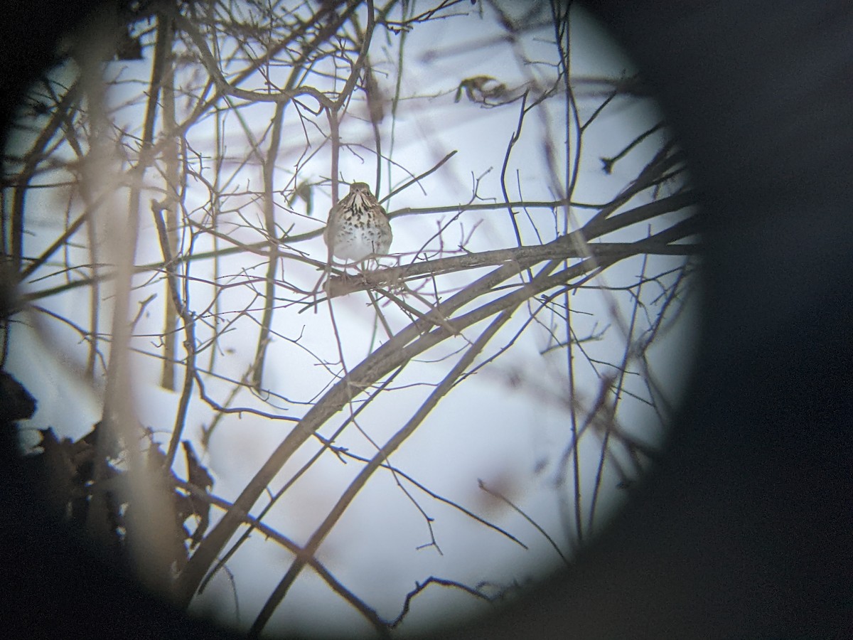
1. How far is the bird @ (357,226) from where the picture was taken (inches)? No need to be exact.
~35 in
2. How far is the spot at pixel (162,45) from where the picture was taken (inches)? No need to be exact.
~33 in
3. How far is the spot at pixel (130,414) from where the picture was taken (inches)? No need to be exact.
~33 in
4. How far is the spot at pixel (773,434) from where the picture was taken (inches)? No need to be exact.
~27 in
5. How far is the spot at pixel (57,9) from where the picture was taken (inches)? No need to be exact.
~32 in
